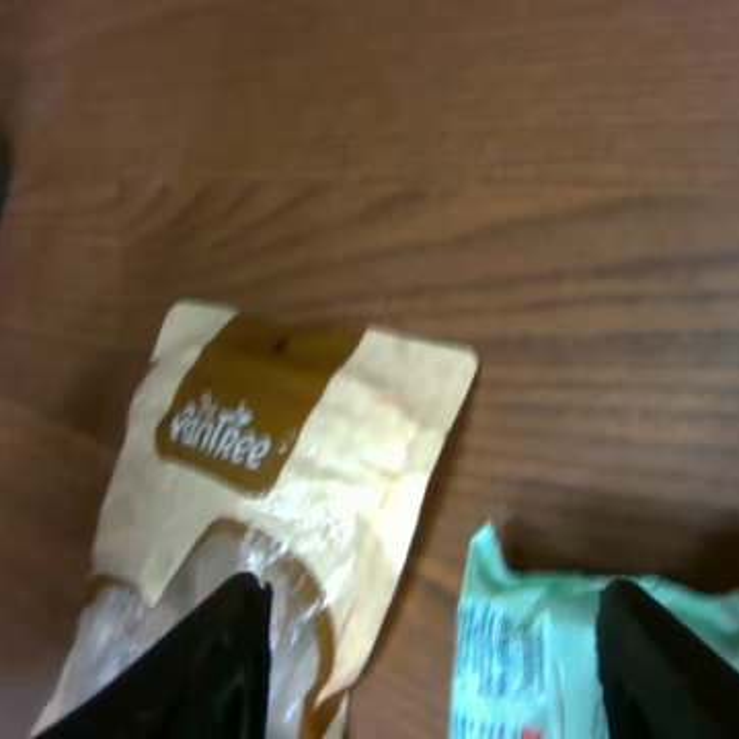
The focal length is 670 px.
If you scanned the image starting at its right edge, which would you reach last, the green packet near <528, 694> or the brown snack pouch? Answer: the brown snack pouch
To push the brown snack pouch toward the gripper, which side of it should your hand go on, right or left, as seen from the camera? Answer: left
With y growing downward, would a filter keeping objects whose y is greater than the y of the brown snack pouch keep the green packet near <528, 694>? Answer: yes
A scan reads the image's pixels row by row starting from the bottom. Which does it reach first, the brown snack pouch or the green packet near <528, 694>? Answer: the green packet
